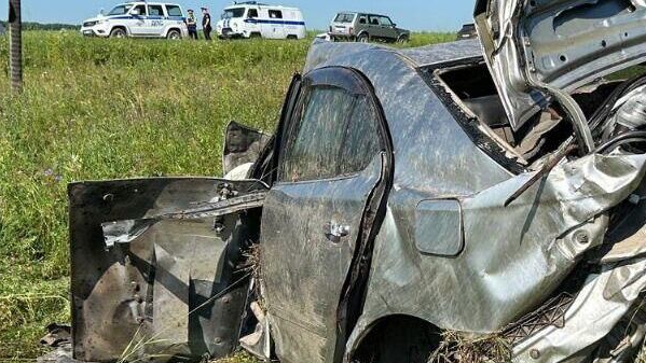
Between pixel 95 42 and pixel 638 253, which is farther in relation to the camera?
pixel 95 42

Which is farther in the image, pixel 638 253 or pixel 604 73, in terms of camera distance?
pixel 604 73

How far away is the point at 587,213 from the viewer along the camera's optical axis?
96.0 inches

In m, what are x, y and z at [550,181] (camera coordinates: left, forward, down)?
(-0.66, 2.50, 0.00)

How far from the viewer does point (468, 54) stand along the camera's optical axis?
12.5ft

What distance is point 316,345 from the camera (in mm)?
3462

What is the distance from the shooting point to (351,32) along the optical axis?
136 feet

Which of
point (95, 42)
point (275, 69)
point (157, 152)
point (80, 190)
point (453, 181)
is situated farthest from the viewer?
point (95, 42)

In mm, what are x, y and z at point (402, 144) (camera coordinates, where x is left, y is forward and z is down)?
(-298, 3223, -137)

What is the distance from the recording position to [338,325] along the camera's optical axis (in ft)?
10.7

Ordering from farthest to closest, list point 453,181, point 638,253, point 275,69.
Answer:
point 275,69, point 453,181, point 638,253

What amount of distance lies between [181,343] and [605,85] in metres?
2.40

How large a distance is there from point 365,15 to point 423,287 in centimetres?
4044

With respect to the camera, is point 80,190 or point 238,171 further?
point 238,171

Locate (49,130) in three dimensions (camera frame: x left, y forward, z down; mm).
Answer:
(2963, 9502, -550)

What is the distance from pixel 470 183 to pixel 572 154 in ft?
1.13

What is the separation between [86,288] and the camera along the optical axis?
4352 mm

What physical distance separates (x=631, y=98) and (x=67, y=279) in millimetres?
4527

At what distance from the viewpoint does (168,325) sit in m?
4.37

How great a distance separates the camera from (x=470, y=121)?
3119mm

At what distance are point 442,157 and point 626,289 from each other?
0.81 metres

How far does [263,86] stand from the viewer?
12.9 m

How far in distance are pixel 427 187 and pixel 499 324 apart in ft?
1.90
